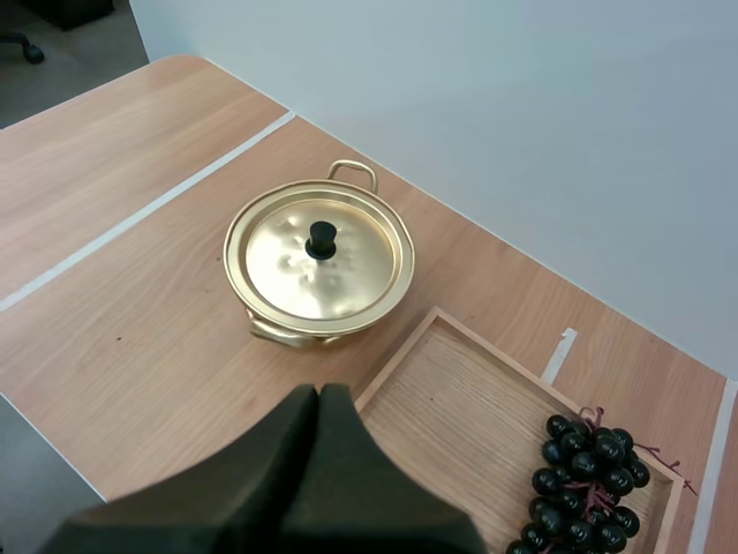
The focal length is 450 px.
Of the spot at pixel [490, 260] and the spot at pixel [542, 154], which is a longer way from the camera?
The spot at pixel [490, 260]
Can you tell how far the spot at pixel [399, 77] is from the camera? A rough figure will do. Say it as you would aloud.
Four hundred seventy-two millimetres
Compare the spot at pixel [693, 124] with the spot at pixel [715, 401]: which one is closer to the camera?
The spot at pixel [693, 124]
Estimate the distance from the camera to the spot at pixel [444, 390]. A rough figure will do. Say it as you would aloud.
Four hundred eleven millimetres
